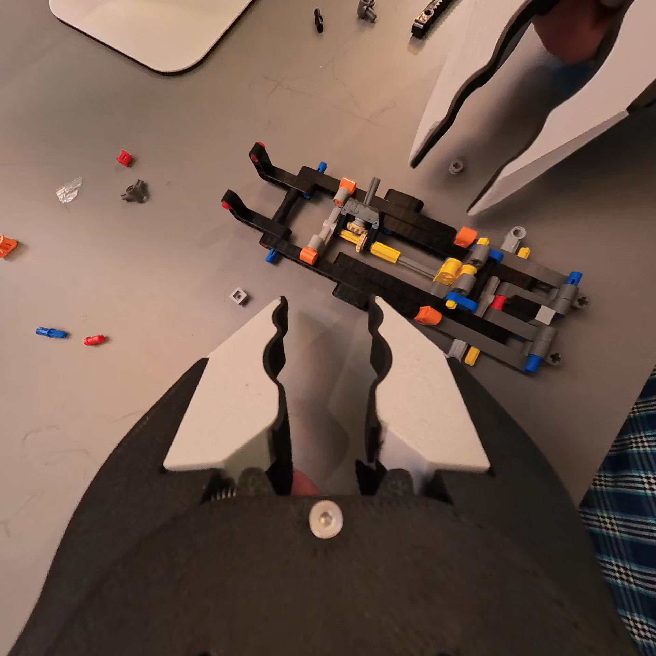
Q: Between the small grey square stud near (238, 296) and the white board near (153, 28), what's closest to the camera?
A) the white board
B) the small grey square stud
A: B)
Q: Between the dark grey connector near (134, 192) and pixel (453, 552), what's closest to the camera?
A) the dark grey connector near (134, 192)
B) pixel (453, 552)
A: B)
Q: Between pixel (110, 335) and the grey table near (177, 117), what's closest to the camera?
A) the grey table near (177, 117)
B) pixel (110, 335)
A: B)
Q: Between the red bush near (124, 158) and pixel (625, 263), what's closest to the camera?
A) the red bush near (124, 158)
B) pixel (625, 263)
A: B)
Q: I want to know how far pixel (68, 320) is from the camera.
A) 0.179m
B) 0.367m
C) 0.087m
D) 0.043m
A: A)
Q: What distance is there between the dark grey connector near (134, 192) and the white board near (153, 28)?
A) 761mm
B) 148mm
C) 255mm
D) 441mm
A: B)
